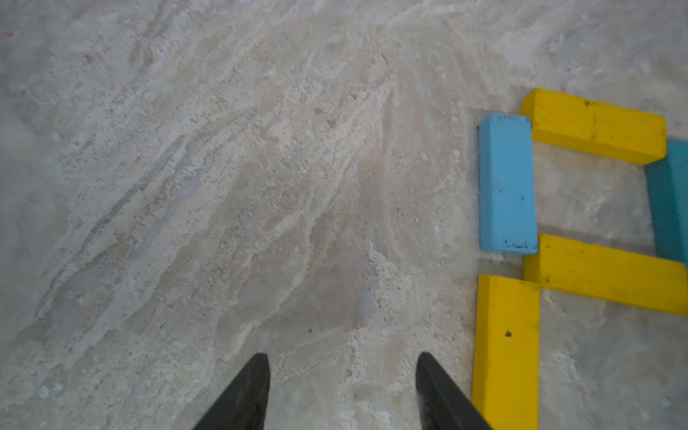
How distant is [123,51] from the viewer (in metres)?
0.195

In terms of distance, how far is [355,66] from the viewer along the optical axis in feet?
0.653

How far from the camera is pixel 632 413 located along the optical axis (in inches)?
6.27

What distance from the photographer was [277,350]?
0.159 m

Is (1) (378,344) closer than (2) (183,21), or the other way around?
(1) (378,344)

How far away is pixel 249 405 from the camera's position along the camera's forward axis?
0.247 feet

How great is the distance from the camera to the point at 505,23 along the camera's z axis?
0.211m

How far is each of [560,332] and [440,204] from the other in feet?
0.343

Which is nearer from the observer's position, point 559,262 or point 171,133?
point 559,262

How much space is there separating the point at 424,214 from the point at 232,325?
137 mm

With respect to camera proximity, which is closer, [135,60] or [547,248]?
[547,248]

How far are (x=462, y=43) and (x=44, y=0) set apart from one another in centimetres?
32.2

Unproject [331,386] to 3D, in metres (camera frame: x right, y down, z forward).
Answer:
(-0.008, 0.094, 0.157)

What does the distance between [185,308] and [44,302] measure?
8.4 cm

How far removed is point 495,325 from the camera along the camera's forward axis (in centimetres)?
15.3

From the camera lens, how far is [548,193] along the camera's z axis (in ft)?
0.606

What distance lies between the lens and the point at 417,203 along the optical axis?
18.0cm

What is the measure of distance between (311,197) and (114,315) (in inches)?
5.33

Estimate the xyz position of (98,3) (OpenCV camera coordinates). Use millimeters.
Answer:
(-188, -152, 202)

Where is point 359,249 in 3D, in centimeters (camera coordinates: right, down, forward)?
(1.0, 2.1, 17.3)
